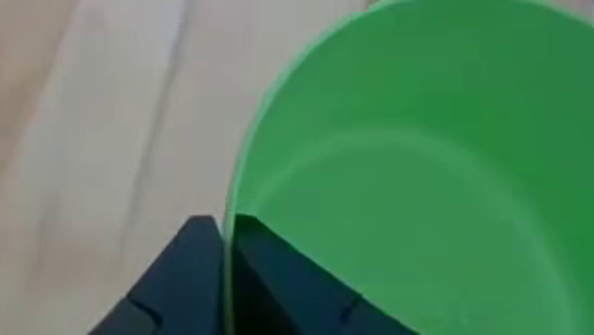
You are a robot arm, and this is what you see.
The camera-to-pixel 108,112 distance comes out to 231 mm.
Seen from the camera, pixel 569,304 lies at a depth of 162 mm.
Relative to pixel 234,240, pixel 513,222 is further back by 68 mm.
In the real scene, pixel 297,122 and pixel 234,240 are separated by 45 mm, point to point.
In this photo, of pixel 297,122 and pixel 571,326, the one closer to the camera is pixel 297,122.
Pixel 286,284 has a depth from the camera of 81 mm.
